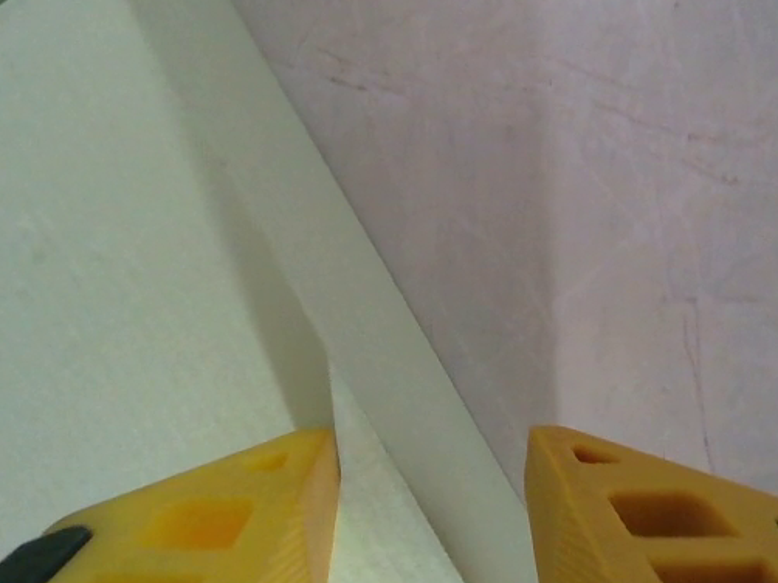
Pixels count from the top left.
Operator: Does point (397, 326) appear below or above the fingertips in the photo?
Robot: In the photo, point (397, 326) is above the fingertips.
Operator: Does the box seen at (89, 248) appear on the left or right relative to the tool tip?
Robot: My answer: left.
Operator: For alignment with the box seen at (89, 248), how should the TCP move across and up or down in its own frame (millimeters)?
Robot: It's 56 millimeters to the left and 26 millimeters up in the gripper's frame.
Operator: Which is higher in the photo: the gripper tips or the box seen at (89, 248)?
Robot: In the photo, the box seen at (89, 248) appears higher than the gripper tips.
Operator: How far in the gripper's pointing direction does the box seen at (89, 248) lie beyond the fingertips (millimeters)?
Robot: Around 20 millimeters to go.
